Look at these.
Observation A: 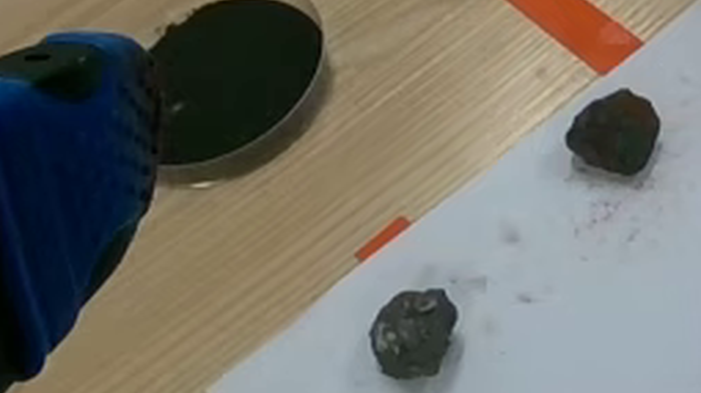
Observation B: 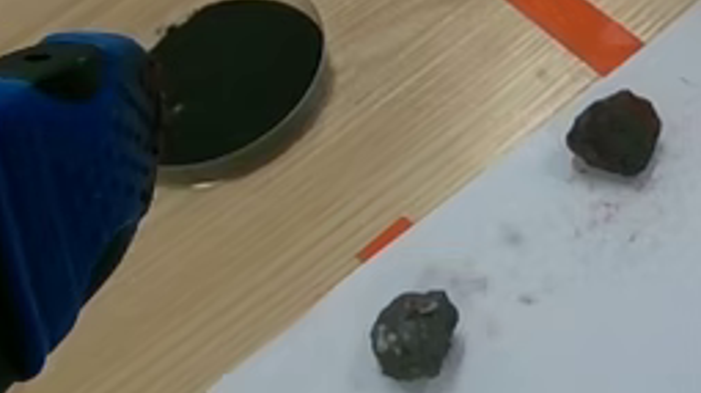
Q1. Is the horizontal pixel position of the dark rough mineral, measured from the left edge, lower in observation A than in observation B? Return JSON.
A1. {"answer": "no"}

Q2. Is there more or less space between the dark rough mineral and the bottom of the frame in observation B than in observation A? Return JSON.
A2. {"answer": "less"}

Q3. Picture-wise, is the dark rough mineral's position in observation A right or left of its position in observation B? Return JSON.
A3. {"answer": "right"}

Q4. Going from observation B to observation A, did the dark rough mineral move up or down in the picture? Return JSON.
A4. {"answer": "up"}

